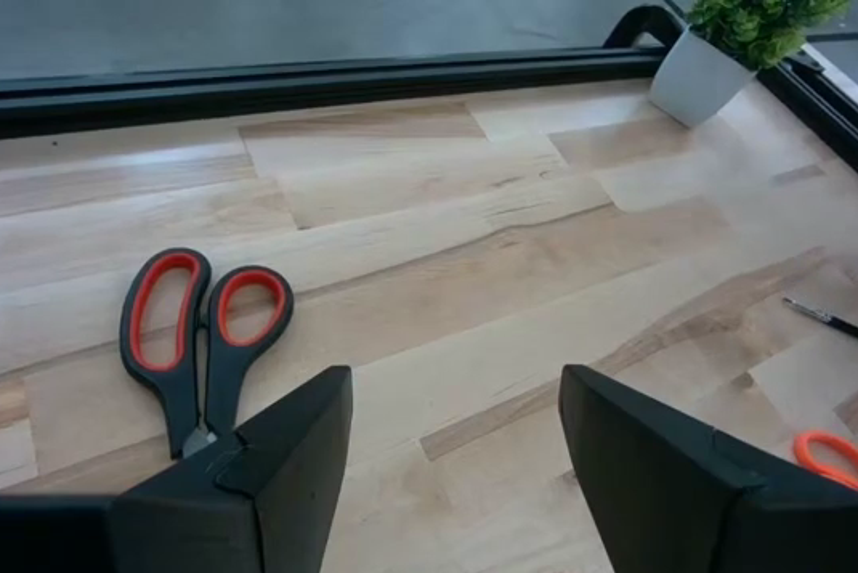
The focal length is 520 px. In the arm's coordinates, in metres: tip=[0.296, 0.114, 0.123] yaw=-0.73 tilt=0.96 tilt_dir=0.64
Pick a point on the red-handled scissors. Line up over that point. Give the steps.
Red-handled scissors: pixel (169, 377)
Where the gripper would land: (349, 511)
Offset right in the picture: about -0.082 m
Offset up in the picture: about 0.047 m
Picture right, in the arm's axes = (cos(yaw), sin(yaw)) = (cos(-0.73), sin(-0.73)) = (0.745, -0.667)
Picture up, in the arm's axes = (-sin(yaw), cos(yaw)) = (0.667, 0.745)
Move = offset right * picture right + offset up * picture up = -0.082 * (0.745, -0.667) + 0.047 * (0.667, 0.745) = (-0.030, 0.090) m
Target = tip + move = (0.296, 0.114) + (-0.030, 0.090) = (0.266, 0.204) m
Distance to move = sqrt((-0.030)^2 + 0.090^2) = 0.095 m
Lined up to begin with (within 0.02 m)? 0.095 >= 0.02, so no
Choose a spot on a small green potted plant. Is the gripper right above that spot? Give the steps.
Small green potted plant: pixel (746, 32)
Where the gripper would land: (349, 511)
Offset right in the picture: about 0.271 m
Offset up in the picture: about 0.343 m
Picture right, in the arm's axes = (cos(yaw), sin(yaw)) = (cos(-0.73), sin(-0.73)) = (0.745, -0.667)
Picture up, in the arm's axes = (-sin(yaw), cos(yaw)) = (0.667, 0.745)
Move = offset right * picture right + offset up * picture up = 0.271 * (0.745, -0.667) + 0.343 * (0.667, 0.745) = (0.431, 0.075) m
Target = tip + move = (0.296, 0.114) + (0.431, 0.075) = (0.727, 0.189) m
Distance to move = sqrt(0.431^2 + 0.075^2) = 0.437 m
Lined up (within 0.02 m)? 0.437 >= 0.02, so no
